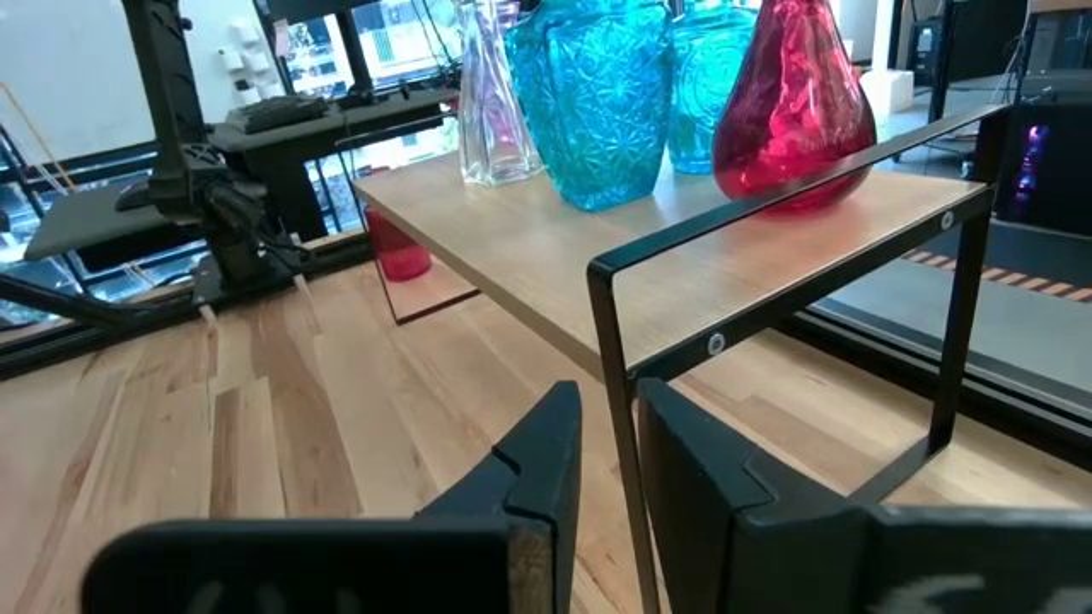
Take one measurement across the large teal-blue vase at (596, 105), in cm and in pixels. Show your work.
True size: about 7.6 cm
Edge pixels: (521, 105), (669, 105)
Size in the image = 669 - 521 = 148 px
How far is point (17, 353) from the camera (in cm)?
60.8
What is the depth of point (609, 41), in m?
0.26
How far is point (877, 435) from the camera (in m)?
0.32
